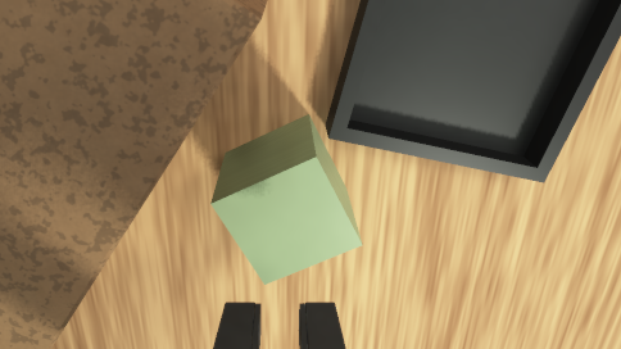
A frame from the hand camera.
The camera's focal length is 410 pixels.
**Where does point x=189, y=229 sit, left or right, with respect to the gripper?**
Left

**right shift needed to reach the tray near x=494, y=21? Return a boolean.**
True

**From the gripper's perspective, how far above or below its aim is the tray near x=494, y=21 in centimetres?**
Up 7.3 cm

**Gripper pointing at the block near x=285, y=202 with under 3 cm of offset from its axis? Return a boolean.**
True

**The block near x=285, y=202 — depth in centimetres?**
13.9 cm

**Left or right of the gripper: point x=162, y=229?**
Left

